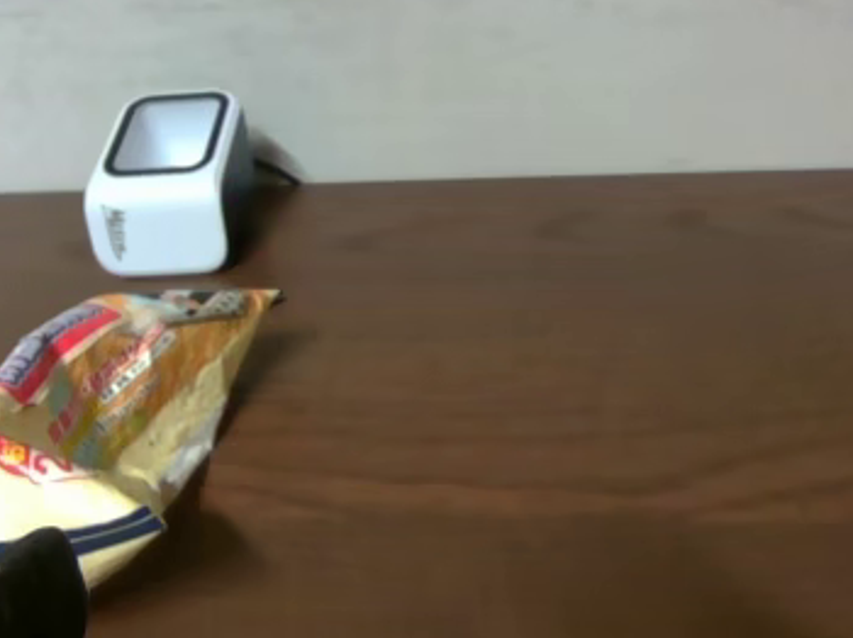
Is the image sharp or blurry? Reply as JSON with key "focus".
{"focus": "blurry"}

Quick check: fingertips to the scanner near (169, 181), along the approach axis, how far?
~402 mm

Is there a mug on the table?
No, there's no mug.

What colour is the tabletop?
The tabletop is dark brown.

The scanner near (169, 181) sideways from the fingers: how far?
187 mm to the left

